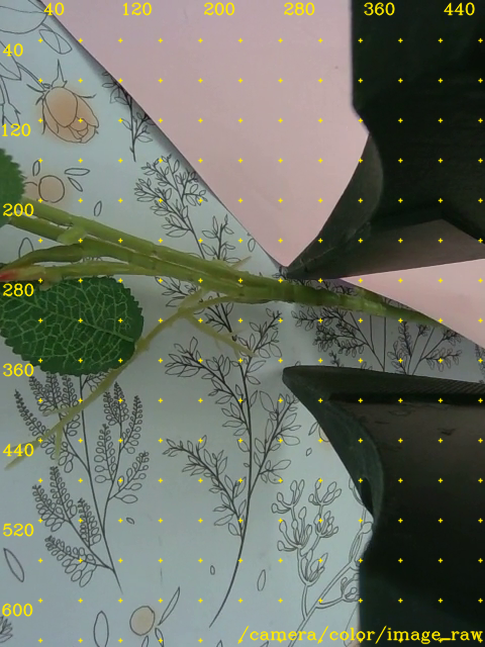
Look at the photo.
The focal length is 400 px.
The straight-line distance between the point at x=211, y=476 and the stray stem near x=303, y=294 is 2.9 inches.
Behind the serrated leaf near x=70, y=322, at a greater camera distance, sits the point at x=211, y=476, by 1.2 inches.
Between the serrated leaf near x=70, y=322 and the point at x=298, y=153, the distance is 4.4 inches.
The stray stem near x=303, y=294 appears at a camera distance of 5.9 inches.
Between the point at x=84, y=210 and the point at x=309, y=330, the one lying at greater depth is the point at x=309, y=330.
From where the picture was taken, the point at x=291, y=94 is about 6.4 inches away.
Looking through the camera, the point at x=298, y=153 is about 6.3 inches away.
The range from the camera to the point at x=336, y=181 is 6.6 inches.
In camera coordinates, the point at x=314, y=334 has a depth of 6.2 inches.
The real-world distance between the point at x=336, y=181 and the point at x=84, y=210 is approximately 4.0 inches.
